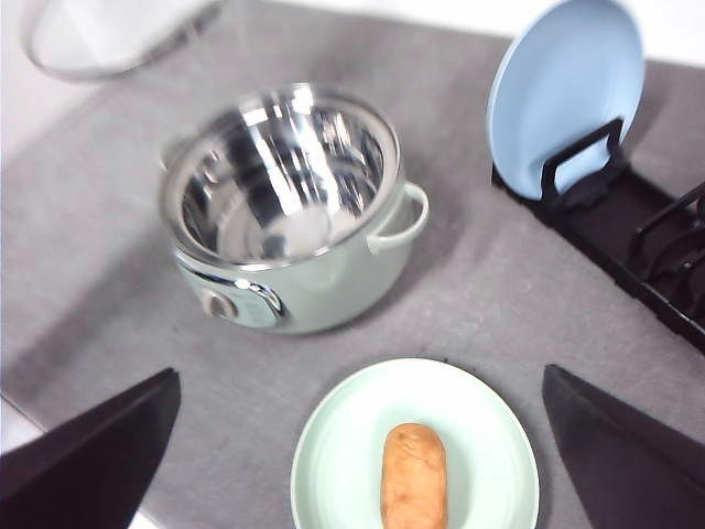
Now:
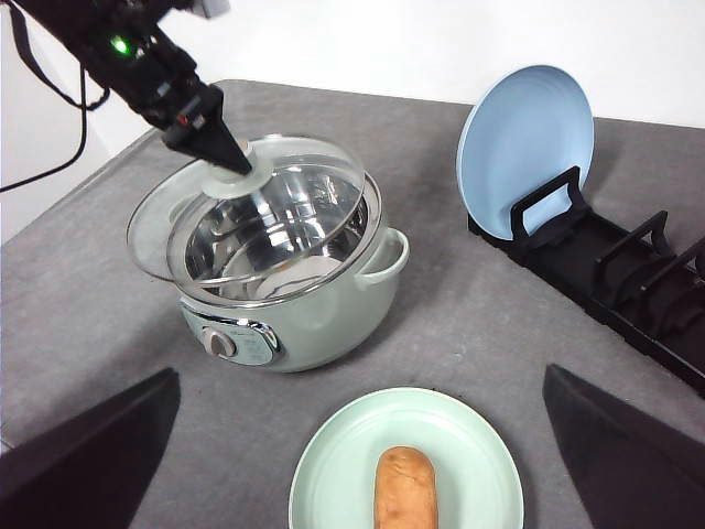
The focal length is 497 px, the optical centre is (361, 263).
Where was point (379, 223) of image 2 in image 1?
[396, 177]
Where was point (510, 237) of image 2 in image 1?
[539, 196]
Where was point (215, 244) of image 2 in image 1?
[212, 192]
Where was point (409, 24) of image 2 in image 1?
out of view
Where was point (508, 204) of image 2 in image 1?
[539, 157]
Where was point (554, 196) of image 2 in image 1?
[591, 150]
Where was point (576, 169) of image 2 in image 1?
[619, 122]
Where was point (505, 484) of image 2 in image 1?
[518, 467]
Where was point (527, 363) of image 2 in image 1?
[548, 336]
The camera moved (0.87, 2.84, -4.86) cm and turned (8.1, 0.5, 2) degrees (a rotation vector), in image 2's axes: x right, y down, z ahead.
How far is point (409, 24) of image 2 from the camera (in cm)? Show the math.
Match in image 1: out of view, so can't triangulate
Depth ≈ 83.5 cm
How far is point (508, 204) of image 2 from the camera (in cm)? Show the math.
Match in image 1: (539, 157)
Lens distortion: small
Without the rotation = (539, 157) rotated by (-8.1, -0.5, -2) degrees = (528, 223)
Parallax in x = 528 - 508 = 20 px
Pixels from centre = 528 - 361 = 167 px
Depth = (focal length × move right - pixels from centre × move ahead) / parallax = (497 × 0.87 - 167 × (-4.86)) / 20 = (432.39 - (-811.62)) / 20 = 1244.01 / 20 = 62.2 cm
